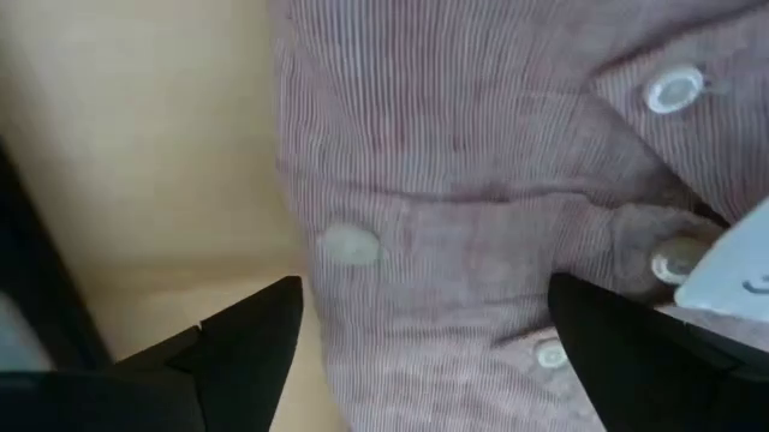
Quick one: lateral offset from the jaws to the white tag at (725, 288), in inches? Should be 2.4 inches to the right.
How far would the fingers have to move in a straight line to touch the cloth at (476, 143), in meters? Approximately 0.044 meters.
